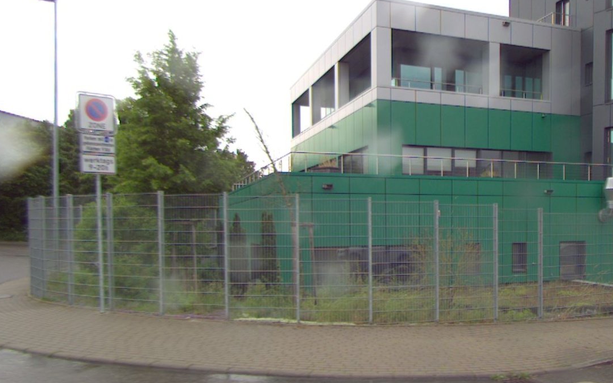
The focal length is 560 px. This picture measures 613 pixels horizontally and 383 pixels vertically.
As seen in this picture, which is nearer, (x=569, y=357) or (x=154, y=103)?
(x=569, y=357)

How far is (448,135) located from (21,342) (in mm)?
20351

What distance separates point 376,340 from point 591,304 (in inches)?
245

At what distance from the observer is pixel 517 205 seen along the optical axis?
774 inches

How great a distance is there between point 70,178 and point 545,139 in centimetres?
2868

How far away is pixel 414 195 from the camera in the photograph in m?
18.6

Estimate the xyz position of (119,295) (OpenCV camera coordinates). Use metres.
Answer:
(-3.80, 2.10, 12.11)

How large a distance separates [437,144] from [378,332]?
17848 mm

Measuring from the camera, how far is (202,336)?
8279 mm

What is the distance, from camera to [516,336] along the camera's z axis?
8.38m

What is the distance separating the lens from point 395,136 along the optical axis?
24.5m

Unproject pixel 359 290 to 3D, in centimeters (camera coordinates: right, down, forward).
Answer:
(100, 179, 1044)

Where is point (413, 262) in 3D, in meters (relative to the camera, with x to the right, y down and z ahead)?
(2.13, 1.33, 10.85)

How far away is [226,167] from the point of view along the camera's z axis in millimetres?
13996

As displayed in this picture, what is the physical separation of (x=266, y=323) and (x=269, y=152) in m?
3.96

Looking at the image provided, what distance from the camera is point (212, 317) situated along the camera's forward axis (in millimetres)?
9537

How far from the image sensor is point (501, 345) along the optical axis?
7756mm

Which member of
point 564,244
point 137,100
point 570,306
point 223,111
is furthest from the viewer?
point 223,111

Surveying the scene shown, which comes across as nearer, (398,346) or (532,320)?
(398,346)

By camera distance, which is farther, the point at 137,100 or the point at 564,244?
the point at 137,100

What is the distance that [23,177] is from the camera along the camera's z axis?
35818 millimetres

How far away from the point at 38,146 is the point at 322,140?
59.1 ft

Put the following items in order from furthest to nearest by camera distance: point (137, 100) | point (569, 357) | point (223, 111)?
point (223, 111), point (137, 100), point (569, 357)
